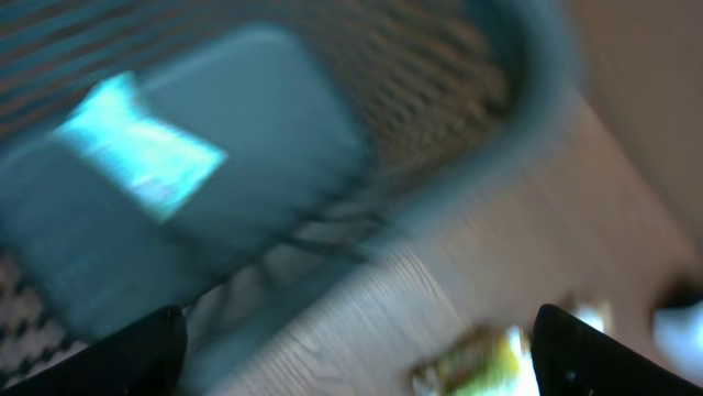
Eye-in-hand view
What's the range from the camera to the spot at pixel (218, 114)?
A: 15.7 in
B: 24.2 in
C: 6.5 in
D: 10.1 in
=> A
What's the distance to the spot at pixel (257, 367) from the camera position?
A: 7.6 in
B: 15.5 in
=> B
I wonder if the spot at pixel (391, 22) is further away from the camera than the spot at pixel (37, 106).
A: Yes
B: No
=> A
Could you check if the spot at pixel (543, 266) is closer to the camera than 9 in?
A: Yes
B: No
=> B
How far would I have to move to get from the spot at pixel (37, 106) to the spot at pixel (543, 266) in a straight line?
A: 5.4 in
B: 11.4 in
C: 24.1 in
D: 2.6 in
=> C
What distance is the spot at pixel (583, 79) from the camera at?
A: 11.5 in
B: 79.9 in
C: 41.9 in
D: 21.9 in
=> D
Compute the depth of the spot at pixel (243, 84) in camera coordinates.
A: 16.2 in
B: 34.3 in
=> A
